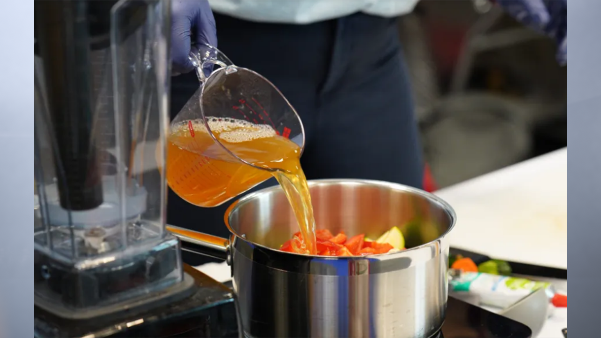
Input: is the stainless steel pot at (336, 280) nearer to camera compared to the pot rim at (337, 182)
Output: yes
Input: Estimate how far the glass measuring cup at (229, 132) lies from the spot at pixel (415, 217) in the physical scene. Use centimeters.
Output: Around 21.2 cm.
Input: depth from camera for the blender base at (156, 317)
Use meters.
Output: I'd estimate 0.914 m.
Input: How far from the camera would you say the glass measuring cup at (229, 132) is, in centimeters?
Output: The camera is 104.1 cm from the glass measuring cup at (229, 132).
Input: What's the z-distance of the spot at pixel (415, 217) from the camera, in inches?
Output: 42.2 in or so.
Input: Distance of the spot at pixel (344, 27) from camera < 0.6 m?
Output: no
